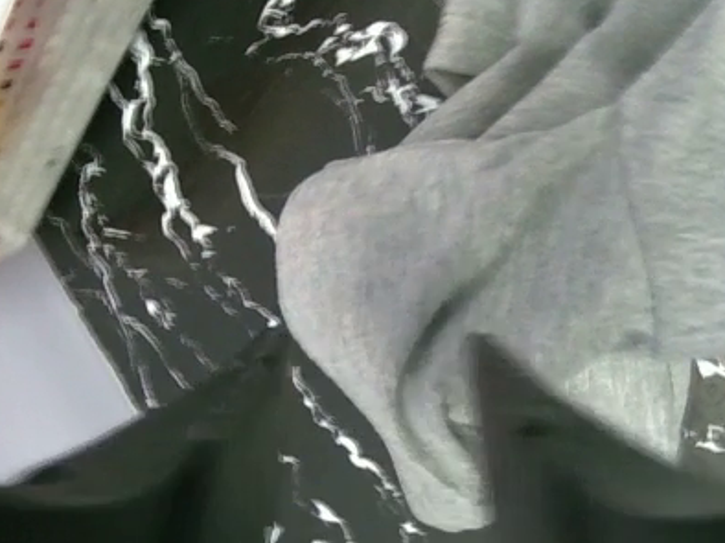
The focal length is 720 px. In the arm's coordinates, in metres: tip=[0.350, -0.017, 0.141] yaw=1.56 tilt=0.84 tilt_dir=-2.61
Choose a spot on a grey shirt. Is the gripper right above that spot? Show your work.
Grey shirt: pixel (705, 54)
Spot straight below the gripper: (486, 296)
Gap right in the image ≈ 0.050 m
Gap up in the image ≈ 0.064 m
Image right, in the arm's axes = (cos(yaw), sin(yaw)) = (cos(1.56), sin(1.56)) = (0.011, 1.000)
Image up, in the arm's axes = (-sin(yaw), cos(yaw)) = (-1.000, 0.011)
Move = gap right × image right + gap up × image up = 0.050 × (0.011, 1.000) + 0.064 × (-1.000, 0.011) = (-0.063, 0.051) m
Target = tip + move = (0.350, -0.017) + (-0.063, 0.051) = (0.287, 0.034) m
Distance to move = √((-0.063)² + 0.051²) = 0.081 m
Lined up (within 0.02 m)? 0.081 ≥ 0.02, so no
